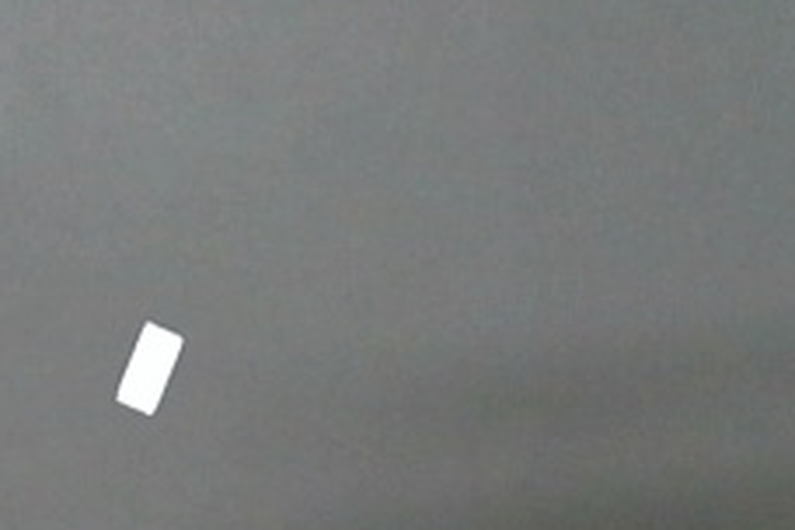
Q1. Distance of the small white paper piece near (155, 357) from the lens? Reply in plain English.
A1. 0.568 m.

